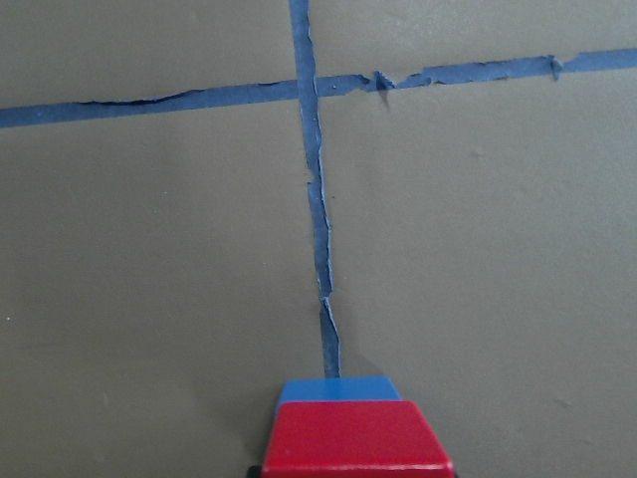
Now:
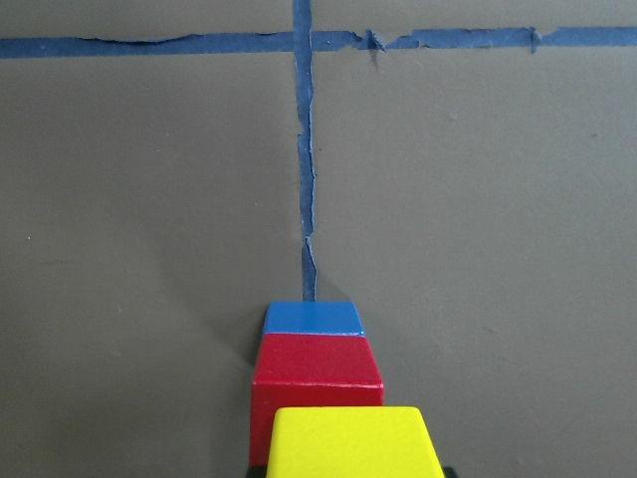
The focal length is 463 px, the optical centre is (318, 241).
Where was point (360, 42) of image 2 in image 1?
[368, 84]
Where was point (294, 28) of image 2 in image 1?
[297, 76]
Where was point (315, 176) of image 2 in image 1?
[329, 227]
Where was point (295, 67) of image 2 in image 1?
[300, 114]
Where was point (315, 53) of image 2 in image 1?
[321, 98]
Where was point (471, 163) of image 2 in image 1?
[507, 201]
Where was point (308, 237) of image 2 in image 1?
[326, 298]
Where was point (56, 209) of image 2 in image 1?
[41, 283]
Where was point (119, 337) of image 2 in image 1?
[105, 435]
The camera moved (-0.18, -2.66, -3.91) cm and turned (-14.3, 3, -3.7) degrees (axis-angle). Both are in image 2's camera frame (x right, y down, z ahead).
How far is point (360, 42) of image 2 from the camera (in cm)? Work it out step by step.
Match in image 1: (368, 84)
Lens distortion: small
Corrected for the turn = (368, 84) rotated by (14.3, -3, 3.7) degrees = (364, -55)
Parallax in y = -55 − 42 = -97 px
Pixels from centre = -55 − 241 = -296 px
Depth = (focal length × move down − pixels from centre × move ahead) / parallax = (463 × (-2.66) − (-296) × (-3.91)) / (-97) = (-1231.58 − 1157.36) / (-97) = -2388.94 / (-97) = 24.6 cm
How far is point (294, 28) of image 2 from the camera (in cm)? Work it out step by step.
Match in image 1: (297, 76)
Lens distortion: small
Corrected for the turn = (297, 76) rotated by (14.3, -3, 3.7) degrees = (284, -73)
Parallax in y = -73 − 28 = -101 px
Pixels from centre = -73 − 241 = -314 px
Depth = (focal length × move down − pixels from centre × move ahead) / parallax = (463 × (-2.66) − (-314) × (-3.91)) / (-101) = (-1231.58 − 1227.74) / (-101) = -2459.32 / (-101) = 24.3 cm
